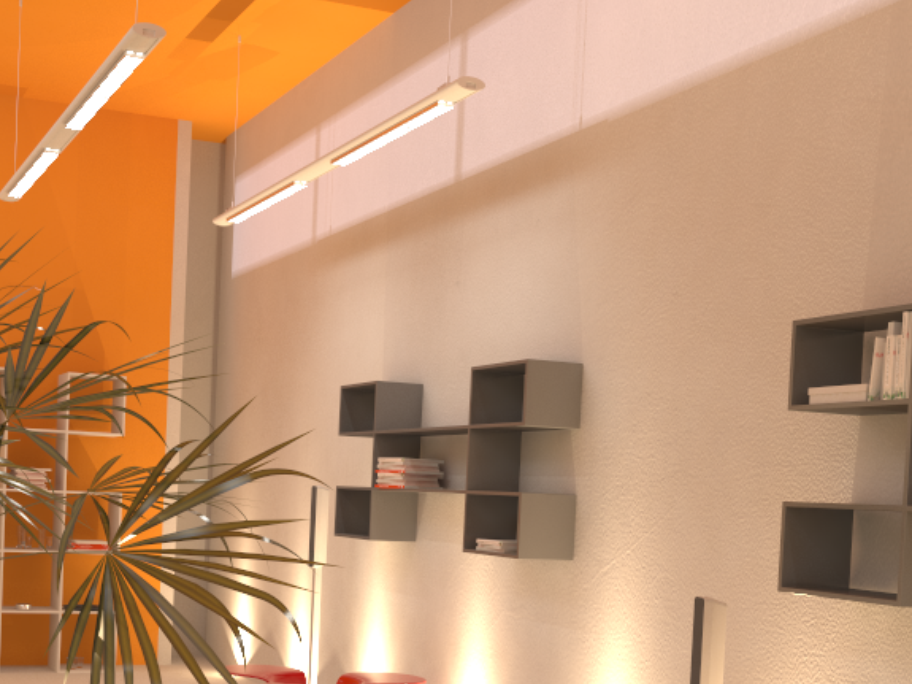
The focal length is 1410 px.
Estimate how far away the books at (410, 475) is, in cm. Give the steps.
Edges: (377, 473), (443, 476)
Real span ≈ 32.0 cm
Span in the image = √((443 − 377)² + (476 − 473)²) = 66 px
Depth = focal length × real span / span in the image = 1410 × 32.0 / 66 = 683.6 cm
